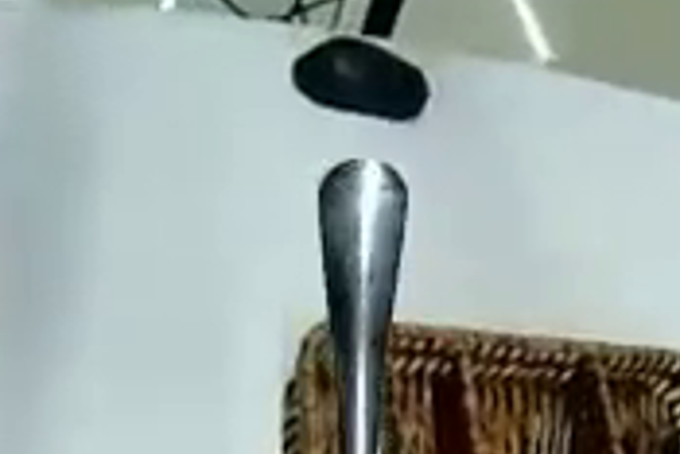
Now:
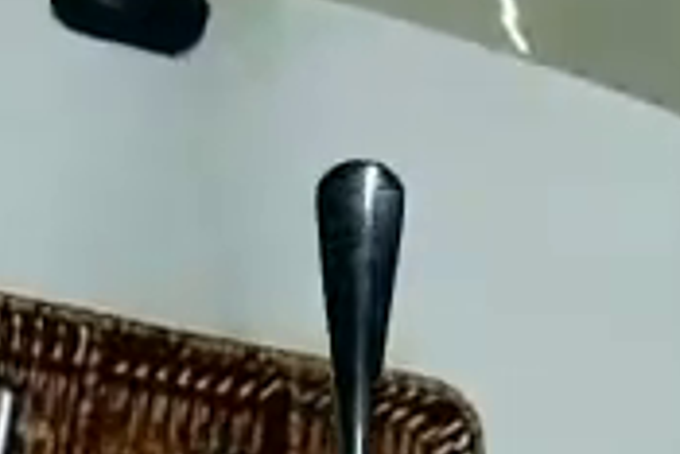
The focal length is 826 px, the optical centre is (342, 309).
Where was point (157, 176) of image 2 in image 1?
[431, 222]
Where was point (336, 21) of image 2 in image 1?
[513, 80]
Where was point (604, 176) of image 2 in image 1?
out of view
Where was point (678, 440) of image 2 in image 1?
out of view
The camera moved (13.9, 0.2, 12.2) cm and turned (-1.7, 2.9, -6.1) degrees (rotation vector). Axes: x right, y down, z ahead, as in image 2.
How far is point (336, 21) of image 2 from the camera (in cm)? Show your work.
Same point in image 1: (513, 80)
Lens distortion: too large to triangulate
Depth by eye ≈ 55.9 cm
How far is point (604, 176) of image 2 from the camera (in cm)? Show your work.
Same point in image 1: out of view, so can't triangulate
Depth by eye ≈ 57.8 cm
